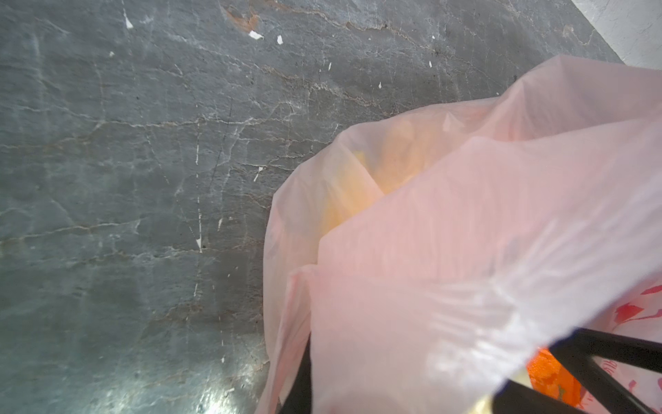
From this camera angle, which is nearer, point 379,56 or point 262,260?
point 262,260

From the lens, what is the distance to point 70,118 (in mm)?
100

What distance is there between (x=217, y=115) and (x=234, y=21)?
0.172ft

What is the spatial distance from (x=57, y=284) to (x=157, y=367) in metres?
0.051

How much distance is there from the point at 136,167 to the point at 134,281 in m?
0.048

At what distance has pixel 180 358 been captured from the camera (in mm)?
107

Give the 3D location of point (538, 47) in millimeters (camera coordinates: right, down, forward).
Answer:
(236, -160, 264)

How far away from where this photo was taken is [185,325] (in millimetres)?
109

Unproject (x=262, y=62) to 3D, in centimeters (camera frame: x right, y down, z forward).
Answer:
(-3.9, -7.3, 13.5)

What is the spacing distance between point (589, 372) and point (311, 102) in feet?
0.608

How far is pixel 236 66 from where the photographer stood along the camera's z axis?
0.129 meters

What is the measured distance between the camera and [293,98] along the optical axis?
0.460ft

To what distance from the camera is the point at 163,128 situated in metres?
0.113

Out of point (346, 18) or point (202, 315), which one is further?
point (346, 18)

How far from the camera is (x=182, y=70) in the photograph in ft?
0.388

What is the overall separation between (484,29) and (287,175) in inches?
9.49

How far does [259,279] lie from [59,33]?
135 millimetres

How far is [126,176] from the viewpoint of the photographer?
105 millimetres

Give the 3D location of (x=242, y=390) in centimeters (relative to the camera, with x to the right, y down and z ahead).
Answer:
(-4.4, 8.9, 11.5)

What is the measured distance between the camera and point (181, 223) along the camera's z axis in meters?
0.112
